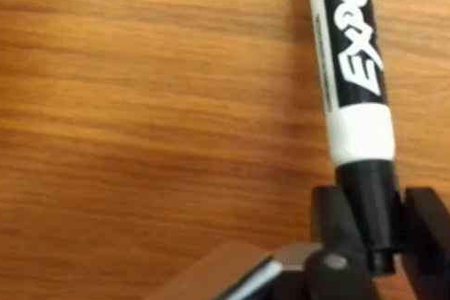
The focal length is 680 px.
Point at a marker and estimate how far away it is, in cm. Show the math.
Location: (359, 117)
Opposite edges: (318, 61), (379, 53)
Apparent span = sqrt((379 - 318)**2 + (61 - 53)**2) = 62 px
Real span ~ 1.6 cm
Depth = focal length * real span / apparent span = 680 * 1.6 / 62 = 17.5 cm
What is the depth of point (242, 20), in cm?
21.1
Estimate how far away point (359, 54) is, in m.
0.175
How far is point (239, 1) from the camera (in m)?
0.210
